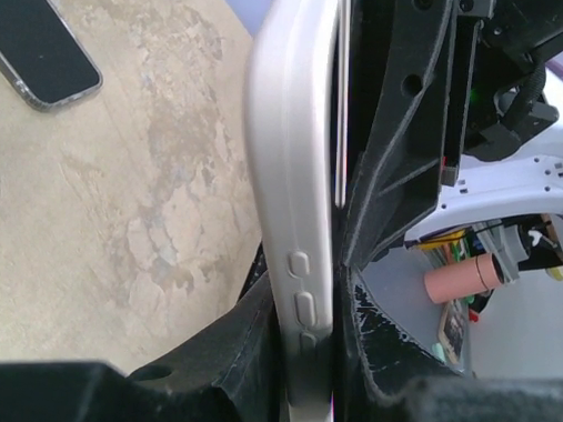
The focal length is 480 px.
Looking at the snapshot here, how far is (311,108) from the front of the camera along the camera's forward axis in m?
0.066

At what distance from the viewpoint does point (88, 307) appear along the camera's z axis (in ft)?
1.186

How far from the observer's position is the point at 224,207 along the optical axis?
51.9 centimetres

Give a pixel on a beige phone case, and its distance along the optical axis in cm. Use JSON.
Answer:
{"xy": [301, 147], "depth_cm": 6.9}

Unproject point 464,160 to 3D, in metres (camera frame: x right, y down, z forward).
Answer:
(0.196, -0.054, 0.490)

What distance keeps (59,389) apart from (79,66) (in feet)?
1.407

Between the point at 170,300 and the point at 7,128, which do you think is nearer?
the point at 7,128

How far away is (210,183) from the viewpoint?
51.4 cm

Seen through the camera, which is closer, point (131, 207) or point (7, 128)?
point (7, 128)

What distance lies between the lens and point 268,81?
6.7 centimetres

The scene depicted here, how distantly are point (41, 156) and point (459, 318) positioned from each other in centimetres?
82.7

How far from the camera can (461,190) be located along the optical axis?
0.481m

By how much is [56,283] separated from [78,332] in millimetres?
37

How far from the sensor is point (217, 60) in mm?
600

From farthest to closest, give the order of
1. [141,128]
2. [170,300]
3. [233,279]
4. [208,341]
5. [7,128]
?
[233,279] > [141,128] > [170,300] > [7,128] > [208,341]

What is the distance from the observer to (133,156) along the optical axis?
443mm

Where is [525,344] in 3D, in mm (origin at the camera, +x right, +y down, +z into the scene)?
(1443, 792, 2677)

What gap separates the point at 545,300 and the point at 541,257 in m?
1.592
